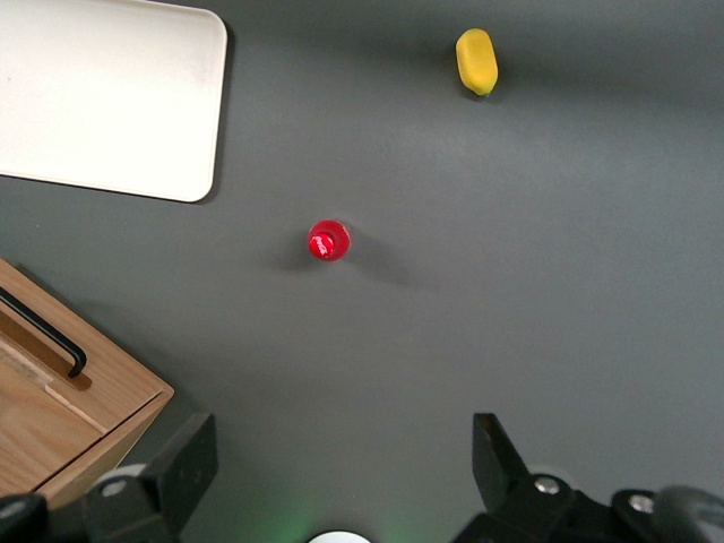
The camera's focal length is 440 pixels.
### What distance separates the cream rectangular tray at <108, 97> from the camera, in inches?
24.7 inches.

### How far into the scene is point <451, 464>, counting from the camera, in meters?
0.714 meters.

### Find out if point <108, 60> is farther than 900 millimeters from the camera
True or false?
False.

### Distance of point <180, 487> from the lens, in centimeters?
11.5 centimeters.

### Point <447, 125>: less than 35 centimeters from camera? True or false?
False.

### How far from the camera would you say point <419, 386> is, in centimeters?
69.5 centimeters.

